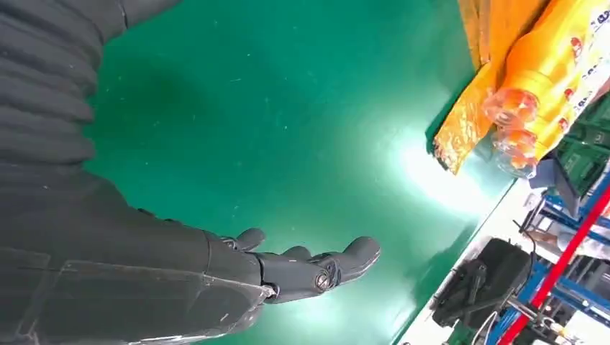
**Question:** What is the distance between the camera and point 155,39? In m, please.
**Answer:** I'd say 0.161 m.

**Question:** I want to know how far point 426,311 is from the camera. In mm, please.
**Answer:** Looks like 753 mm.

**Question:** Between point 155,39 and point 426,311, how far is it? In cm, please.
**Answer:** Roughly 80.8 cm.

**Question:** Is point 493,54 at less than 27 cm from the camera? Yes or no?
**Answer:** No.

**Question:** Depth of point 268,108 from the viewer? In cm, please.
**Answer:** Around 22.3 cm.

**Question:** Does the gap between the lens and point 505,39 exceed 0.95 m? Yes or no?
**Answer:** No.

